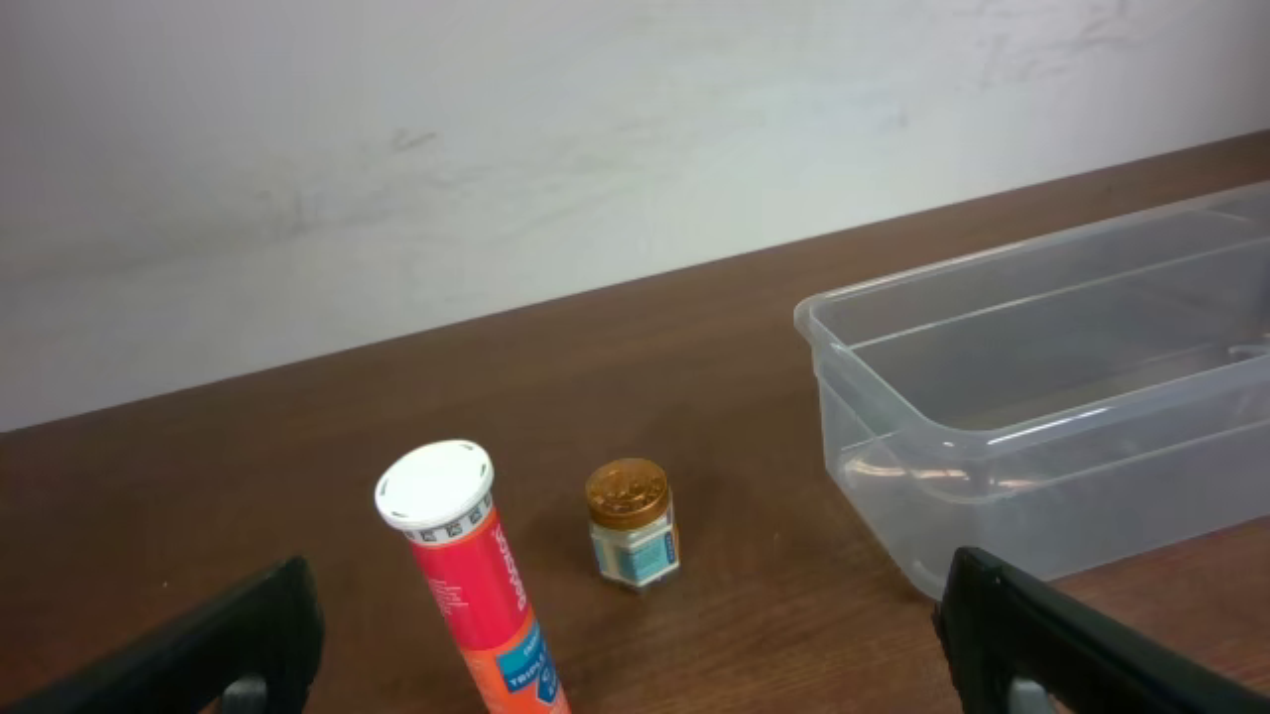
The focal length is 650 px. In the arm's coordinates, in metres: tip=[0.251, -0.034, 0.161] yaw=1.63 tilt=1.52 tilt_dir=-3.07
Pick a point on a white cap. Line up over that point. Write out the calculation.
White cap: pixel (439, 478)
Spot straight below the gripper: below the picture
Error right in the picture ≈ -0.060 m
Error up in the picture ≈ 0.072 m
Picture right, in the arm's axes = (cos(yaw), sin(yaw)) = (cos(1.63), sin(1.63)) = (-0.059, 0.998)
Picture up, in the arm's axes = (-sin(yaw), cos(yaw)) = (-0.998, -0.059)
Move = error right · picture right + error up · picture up = -0.060 · (-0.059, 0.998) + 0.072 · (-0.998, -0.059) = (-0.068, -0.064) m
Goal = tip + move = (0.251, -0.034) + (-0.068, -0.064) = (0.183, -0.098) m
Length of the move = √((-0.068)² + (-0.064)²) = 0.093 m
Already lined up (within 0.02 m)? 0.093 ≥ 0.02, so no
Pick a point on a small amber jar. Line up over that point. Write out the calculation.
Small amber jar: pixel (628, 486)
Spot straight below the gripper: below the picture
Error right in the picture ≈ -0.023 m
Error up in the picture ≈ 0.161 m
Picture right, in the arm's axes = (cos(yaw), sin(yaw)) = (cos(1.63), sin(1.63)) = (-0.059, 0.998)
Picture up, in the arm's axes = (-sin(yaw), cos(yaw)) = (-0.998, -0.059)
Move = error right · picture right + error up · picture up = -0.023 · (-0.059, 0.998) + 0.161 · (-0.998, -0.059) = (-0.159, -0.032) m
Goal = tip + move = (0.251, -0.034) + (-0.159, -0.032) = (0.092, -0.066) m
Length of the move = √((-0.159)² + (-0.032)²) = 0.162 m
Already lined up (within 0.02 m)? 0.162 ≥ 0.02, so no
